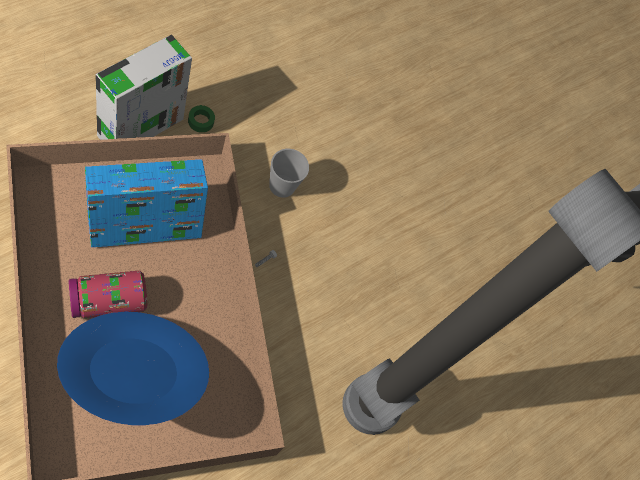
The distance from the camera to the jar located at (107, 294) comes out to 1.42m.
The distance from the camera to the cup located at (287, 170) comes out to 1.66m.
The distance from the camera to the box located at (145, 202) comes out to 1.43m.
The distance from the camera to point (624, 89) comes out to 1.98m.
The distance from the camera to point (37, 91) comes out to 1.63m.
